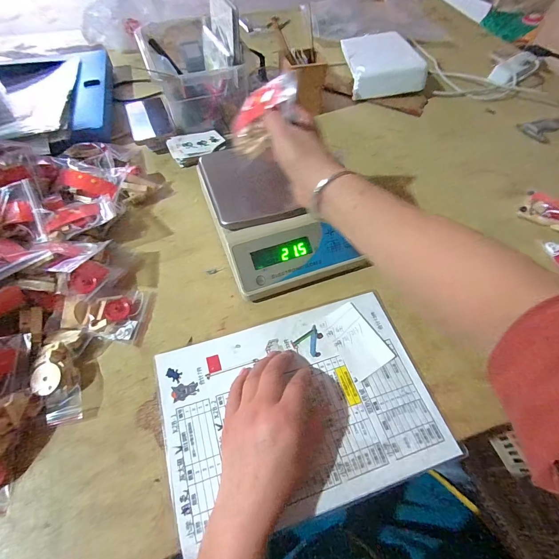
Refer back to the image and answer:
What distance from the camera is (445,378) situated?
38.5 cm

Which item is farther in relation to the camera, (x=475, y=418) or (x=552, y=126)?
(x=552, y=126)

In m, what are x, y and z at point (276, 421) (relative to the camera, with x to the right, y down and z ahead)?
(-0.003, 0.134, 0.298)

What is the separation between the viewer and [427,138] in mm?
658

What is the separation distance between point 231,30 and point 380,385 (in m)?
0.624

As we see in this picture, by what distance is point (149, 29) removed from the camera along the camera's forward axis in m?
0.630

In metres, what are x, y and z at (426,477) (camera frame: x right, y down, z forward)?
(0.217, 0.291, 0.466)

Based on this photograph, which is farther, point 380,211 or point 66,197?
point 66,197

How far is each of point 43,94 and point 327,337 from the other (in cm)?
74.4

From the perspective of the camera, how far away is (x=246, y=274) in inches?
16.28

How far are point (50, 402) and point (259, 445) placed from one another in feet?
0.779

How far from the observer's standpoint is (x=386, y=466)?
0.330 metres

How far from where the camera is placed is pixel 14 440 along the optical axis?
12.63 inches

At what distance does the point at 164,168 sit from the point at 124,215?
13.3 centimetres

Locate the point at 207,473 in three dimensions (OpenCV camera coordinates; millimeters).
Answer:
(-74, 198, 324)

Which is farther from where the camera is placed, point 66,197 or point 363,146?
point 363,146

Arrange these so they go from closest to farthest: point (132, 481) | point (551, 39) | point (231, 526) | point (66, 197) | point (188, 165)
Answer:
point (231, 526), point (132, 481), point (66, 197), point (188, 165), point (551, 39)

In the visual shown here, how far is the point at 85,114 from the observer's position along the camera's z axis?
1.944ft

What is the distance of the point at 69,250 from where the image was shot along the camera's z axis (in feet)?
1.338

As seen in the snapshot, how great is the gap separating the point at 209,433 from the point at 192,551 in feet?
0.321

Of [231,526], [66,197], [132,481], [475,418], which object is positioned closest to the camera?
[231,526]

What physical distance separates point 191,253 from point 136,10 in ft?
2.439

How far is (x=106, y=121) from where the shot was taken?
616 millimetres
